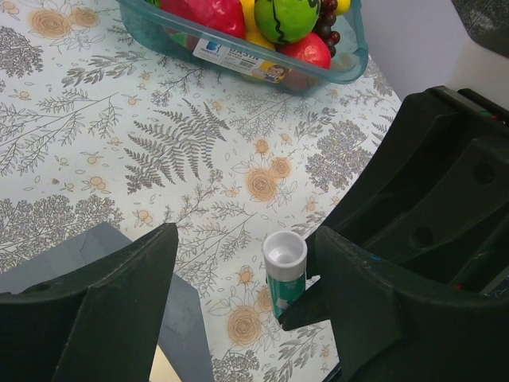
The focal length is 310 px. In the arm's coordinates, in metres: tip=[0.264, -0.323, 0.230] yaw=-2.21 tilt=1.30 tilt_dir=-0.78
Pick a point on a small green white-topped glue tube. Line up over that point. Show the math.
Small green white-topped glue tube: at (285, 248)
Going straight down, the gripper lands at: (161, 280)
Offset right in the image ≈ 0.013 m
Offset up in the image ≈ -0.010 m (as if seen from straight overhead; perspective puts the point's pixel above the landing spot)
Image right, in the arm's axes = (cos(yaw), sin(yaw)) = (cos(-2.21), sin(-2.21)) = (-0.597, -0.803)
Image up, in the arm's axes = (-sin(yaw), cos(yaw)) = (0.803, -0.597)
Move = offset right * image right + offset up * image up = 0.013 * (-0.597, -0.803) + (-0.010) * (0.803, -0.597) = (-0.016, -0.004) m
Target = tip + move = (0.264, -0.323) + (-0.016, -0.004) = (0.248, -0.327) m
Distance to move = sqrt((-0.016)^2 + (-0.004)^2) = 0.016 m
Lined up to begin with (within 0.02 m)? 0.016 < 0.02, so yes
